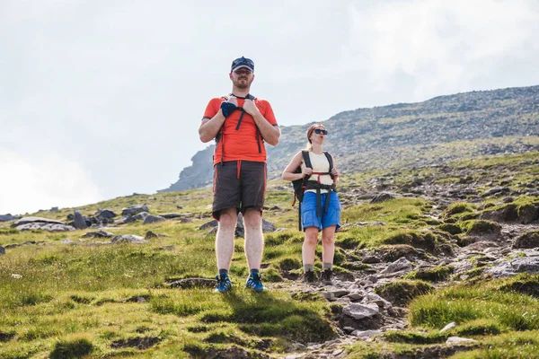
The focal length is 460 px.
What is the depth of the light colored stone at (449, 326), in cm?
567.2
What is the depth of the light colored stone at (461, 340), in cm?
513.3
